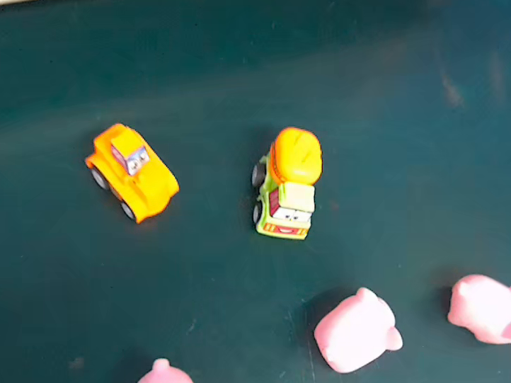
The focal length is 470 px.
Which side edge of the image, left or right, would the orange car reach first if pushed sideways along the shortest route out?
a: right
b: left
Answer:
b: left
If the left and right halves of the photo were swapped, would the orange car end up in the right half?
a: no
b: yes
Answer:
b: yes
